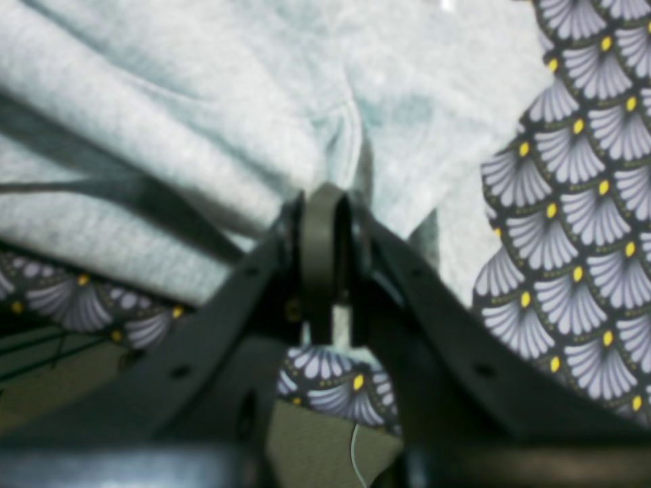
What distance separates pixel (144, 143) from the camera?
(A) 12.9 centimetres (B) 20.1 centimetres
Answer: A
Can you estimate how far pixel (46, 103) is from pixel (140, 216)?
(A) 7.7 centimetres (B) 4.8 centimetres (C) 3.0 centimetres
Answer: B
Let me know how far beyond pixel (443, 157) pixel (557, 125) sits along the viewing direction.
(A) 3.2 centimetres (B) 2.1 centimetres
Answer: B
please estimate depth for pixel (46, 103)
(A) 13.1 centimetres (B) 50.8 centimetres (C) 25.8 centimetres
Answer: A
Let me know the depth of pixel (140, 216).
(A) 8.1 centimetres (B) 14.8 centimetres (C) 4.4 centimetres
Answer: B
What's the as-the-crow-flies distance from pixel (144, 143) to pixel (117, 260)?
(A) 4.8 centimetres (B) 1.7 centimetres (C) 8.0 centimetres (D) 2.9 centimetres
Answer: A
